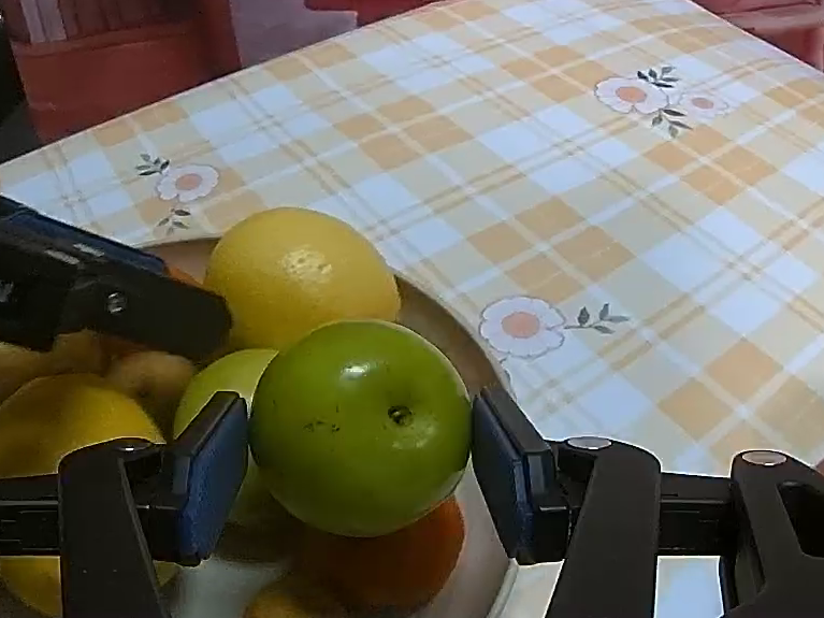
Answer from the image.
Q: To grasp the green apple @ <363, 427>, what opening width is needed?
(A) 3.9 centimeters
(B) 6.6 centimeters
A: A
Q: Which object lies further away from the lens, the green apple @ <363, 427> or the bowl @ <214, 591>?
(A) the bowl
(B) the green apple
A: A
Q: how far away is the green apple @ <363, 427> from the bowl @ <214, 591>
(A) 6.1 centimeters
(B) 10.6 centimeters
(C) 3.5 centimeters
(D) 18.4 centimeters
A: B
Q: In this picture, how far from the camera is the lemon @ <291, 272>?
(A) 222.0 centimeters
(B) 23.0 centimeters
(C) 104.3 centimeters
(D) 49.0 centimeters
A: B
